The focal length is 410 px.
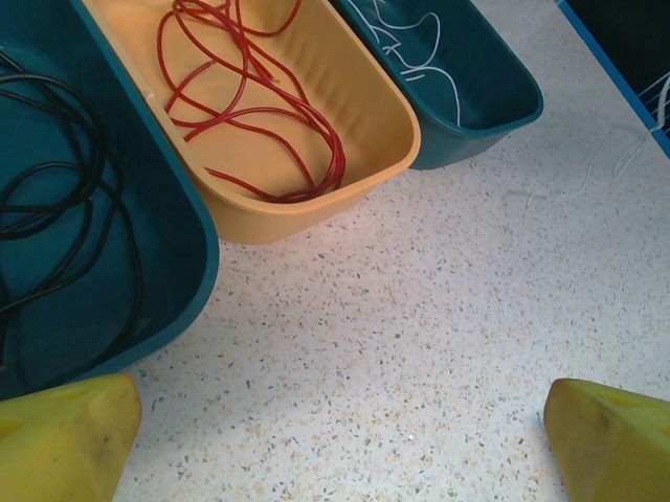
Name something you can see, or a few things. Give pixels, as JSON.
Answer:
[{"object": "black cable", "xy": [95, 178]}, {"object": "red cable", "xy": [257, 116]}]

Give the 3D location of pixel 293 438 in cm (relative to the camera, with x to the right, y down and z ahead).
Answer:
(-2.2, 10.2, 22.0)

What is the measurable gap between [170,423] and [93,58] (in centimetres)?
19.5

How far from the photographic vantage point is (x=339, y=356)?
25.1 centimetres

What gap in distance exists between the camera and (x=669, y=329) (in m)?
0.391

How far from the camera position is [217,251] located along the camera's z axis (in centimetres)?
18.0

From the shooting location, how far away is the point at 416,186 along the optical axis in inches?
13.59

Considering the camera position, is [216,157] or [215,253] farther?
[216,157]

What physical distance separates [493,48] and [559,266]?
0.705 ft

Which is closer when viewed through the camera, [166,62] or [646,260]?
[166,62]

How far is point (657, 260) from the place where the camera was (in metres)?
0.440

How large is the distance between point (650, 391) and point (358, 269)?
0.280m

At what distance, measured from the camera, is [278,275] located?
26.0 centimetres

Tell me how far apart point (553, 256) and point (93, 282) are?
14.40 inches

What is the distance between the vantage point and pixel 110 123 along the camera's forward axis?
231mm

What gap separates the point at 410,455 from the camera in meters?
0.240

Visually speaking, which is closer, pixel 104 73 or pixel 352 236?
pixel 104 73

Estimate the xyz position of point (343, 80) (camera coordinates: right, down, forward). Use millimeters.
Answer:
(7, -131, 312)
